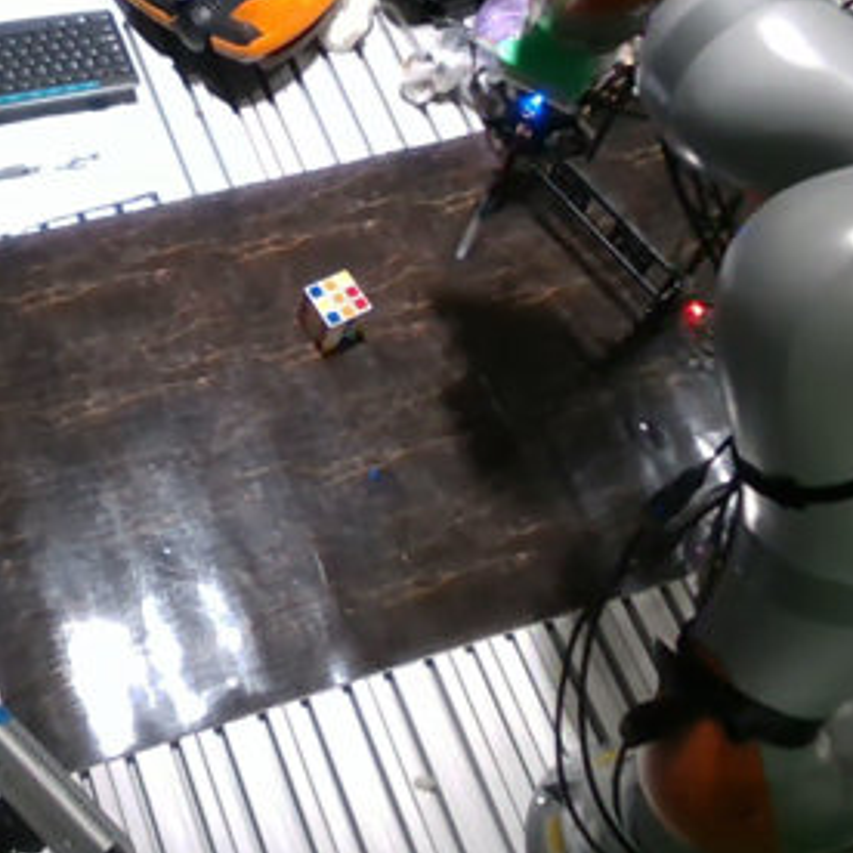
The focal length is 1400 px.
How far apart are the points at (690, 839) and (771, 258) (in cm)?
42.2
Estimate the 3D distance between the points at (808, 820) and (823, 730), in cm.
7.1
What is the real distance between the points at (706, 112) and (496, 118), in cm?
48.5
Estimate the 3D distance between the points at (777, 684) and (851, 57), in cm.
39.7
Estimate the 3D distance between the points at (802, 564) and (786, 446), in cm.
9.6
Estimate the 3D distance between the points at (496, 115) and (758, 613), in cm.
62.7
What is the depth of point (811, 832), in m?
0.95
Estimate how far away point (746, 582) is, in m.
0.92
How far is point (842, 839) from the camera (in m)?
0.96
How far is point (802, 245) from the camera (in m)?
0.77
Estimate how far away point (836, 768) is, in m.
0.95
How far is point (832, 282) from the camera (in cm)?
75.4
